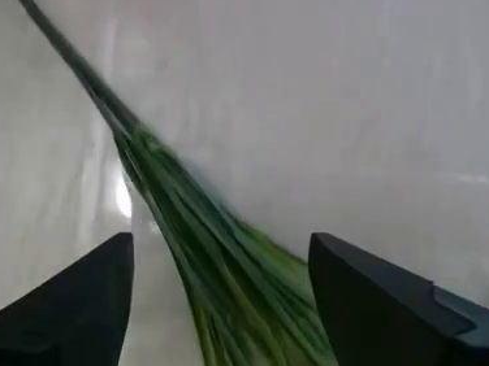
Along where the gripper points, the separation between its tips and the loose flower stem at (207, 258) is 5.2 cm.
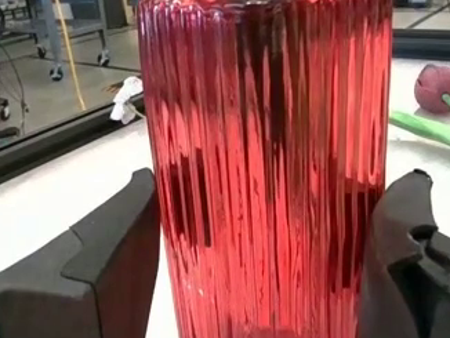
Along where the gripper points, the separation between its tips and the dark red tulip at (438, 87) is 19.1 cm.
